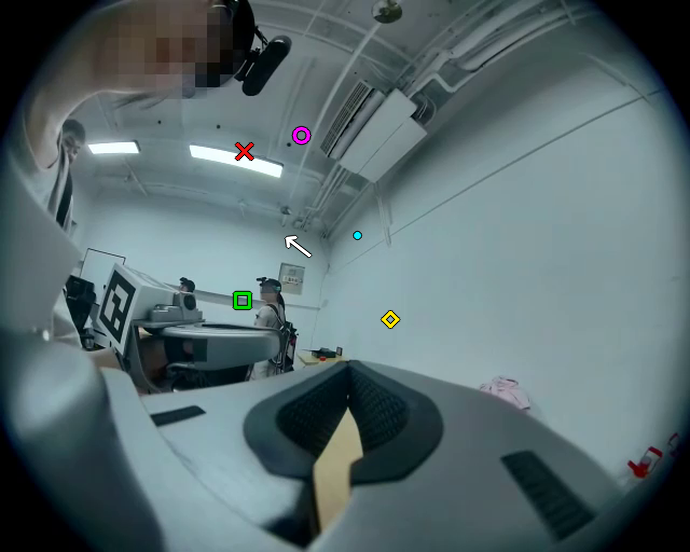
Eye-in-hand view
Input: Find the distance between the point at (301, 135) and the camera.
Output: I'd say 176cm.
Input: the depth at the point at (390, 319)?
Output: It's about 155cm away.
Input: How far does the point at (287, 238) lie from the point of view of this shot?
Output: Close to 311cm.
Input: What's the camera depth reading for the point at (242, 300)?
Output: About 252cm.
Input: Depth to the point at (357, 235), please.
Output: Around 246cm.
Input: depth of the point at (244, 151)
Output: Estimated at 188cm.
